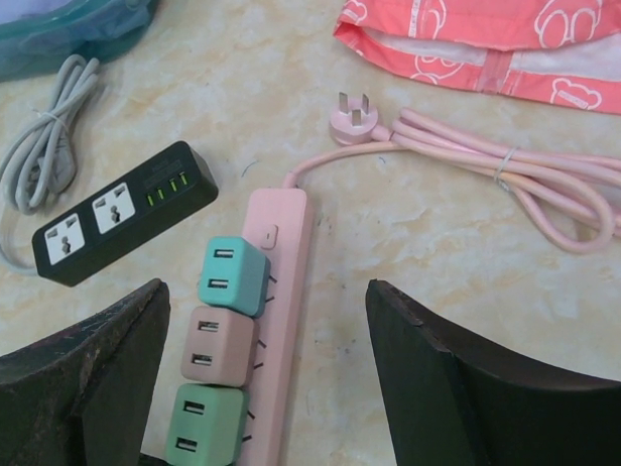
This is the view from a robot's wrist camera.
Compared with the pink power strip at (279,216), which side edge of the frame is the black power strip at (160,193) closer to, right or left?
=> left
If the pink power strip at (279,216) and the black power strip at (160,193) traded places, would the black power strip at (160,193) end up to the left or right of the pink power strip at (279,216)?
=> right
